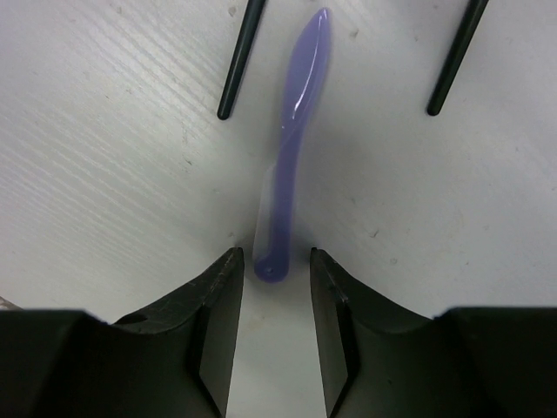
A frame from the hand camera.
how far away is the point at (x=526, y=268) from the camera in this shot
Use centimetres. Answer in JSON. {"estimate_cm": 14.8}
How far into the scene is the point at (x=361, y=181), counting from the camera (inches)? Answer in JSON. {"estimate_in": 5.2}
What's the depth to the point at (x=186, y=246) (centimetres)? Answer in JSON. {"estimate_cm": 14.8}
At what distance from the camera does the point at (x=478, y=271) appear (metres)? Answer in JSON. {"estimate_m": 0.150}
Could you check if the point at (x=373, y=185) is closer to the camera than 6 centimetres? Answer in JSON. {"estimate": false}
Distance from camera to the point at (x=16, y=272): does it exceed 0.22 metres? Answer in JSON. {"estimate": false}
